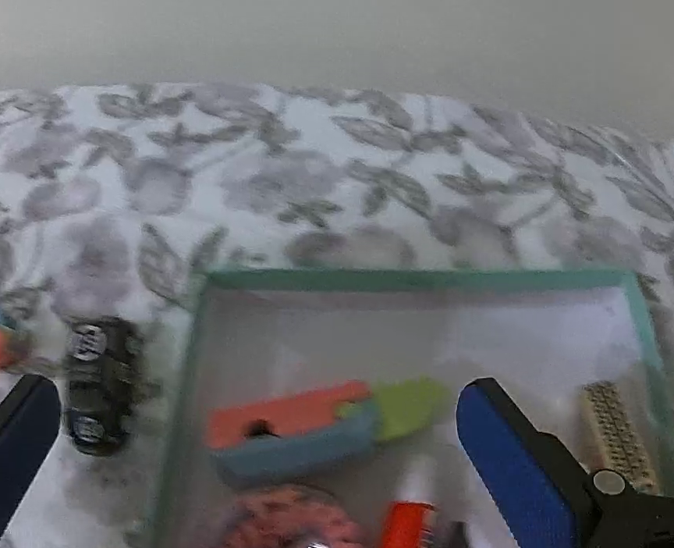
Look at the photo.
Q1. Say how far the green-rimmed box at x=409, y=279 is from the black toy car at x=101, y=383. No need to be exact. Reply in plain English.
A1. The segment joining the green-rimmed box at x=409, y=279 and the black toy car at x=101, y=383 has a length of 16 cm.

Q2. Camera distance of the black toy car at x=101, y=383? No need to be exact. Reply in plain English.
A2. The camera sees the black toy car at x=101, y=383 at a depth of 20 cm.

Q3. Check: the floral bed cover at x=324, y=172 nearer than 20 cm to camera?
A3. no

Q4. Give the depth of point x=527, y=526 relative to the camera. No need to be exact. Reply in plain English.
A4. From where the picture was taken, point x=527, y=526 is about 8 cm away.

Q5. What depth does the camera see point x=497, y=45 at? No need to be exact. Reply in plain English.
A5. The range from the camera to point x=497, y=45 is 33 cm.

